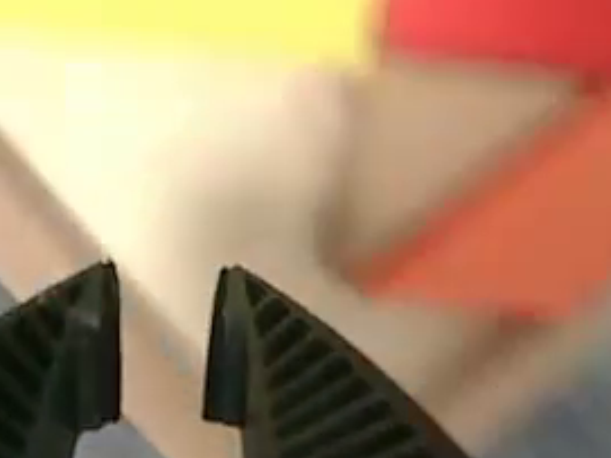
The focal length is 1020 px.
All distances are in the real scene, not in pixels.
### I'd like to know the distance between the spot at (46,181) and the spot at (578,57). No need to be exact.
3 in

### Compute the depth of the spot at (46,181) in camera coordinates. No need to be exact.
6 in

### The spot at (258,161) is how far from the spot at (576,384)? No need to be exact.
3 in

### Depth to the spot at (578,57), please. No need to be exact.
6 in

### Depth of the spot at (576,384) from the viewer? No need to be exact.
7 in

